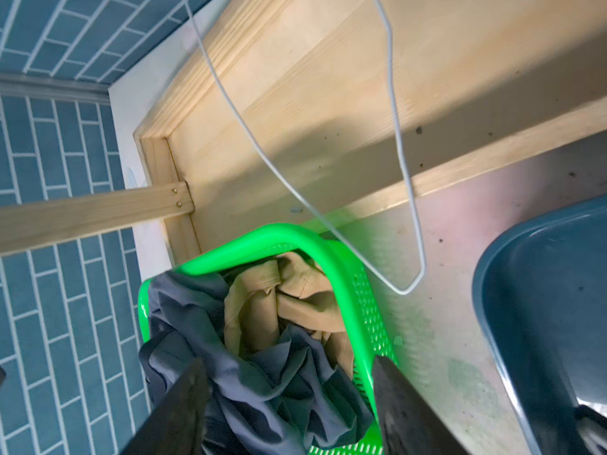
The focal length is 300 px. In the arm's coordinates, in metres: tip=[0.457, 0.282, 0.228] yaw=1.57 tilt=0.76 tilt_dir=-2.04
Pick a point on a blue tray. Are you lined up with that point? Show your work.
Blue tray: at (569, 346)
Going straight down, the gripper lands at: (444, 237)
Offset right in the picture ≈ 0.084 m
Offset up in the picture ≈ -0.058 m
Picture right, in the arm's axes = (cos(yaw), sin(yaw)) = (cos(1.57), sin(1.57)) = (0.001, 1.000)
Picture up, in the arm's axes = (-sin(yaw), cos(yaw)) = (-1.000, 0.001)
Move = offset right × picture right + offset up × picture up = 0.084 × (0.001, 1.000) + (-0.058) × (-1.000, 0.001) = (0.058, 0.084) m
Goal = tip + move = (0.457, 0.282) + (0.058, 0.084) = (0.515, 0.366) m
Length of the move = √(0.058² + 0.084²) = 0.102 m
Lined up (within 0.02 m)? 0.102 ≥ 0.02, so no
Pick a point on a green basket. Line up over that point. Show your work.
Green basket: at (270, 240)
Going straight down, the gripper lands at: (444, 237)
Offset right in the picture ≈ -0.114 m
Offset up in the picture ≈ -0.004 m
Picture right, in the arm's axes = (cos(yaw), sin(yaw)) = (cos(1.57), sin(1.57)) = (0.001, 1.000)
Picture up, in the arm's axes = (-sin(yaw), cos(yaw)) = (-1.000, 0.001)
Move = offset right × picture right + offset up × picture up = -0.114 × (0.001, 1.000) + (-0.004) × (-1.000, 0.001) = (0.004, -0.114) m
Goal = tip + move = (0.457, 0.282) + (0.004, -0.114) = (0.461, 0.168) m
Length of the move = √(0.004² + (-0.114)²) = 0.114 m
Lined up before moving (within 0.02 m)? 0.114 ≥ 0.02, so no
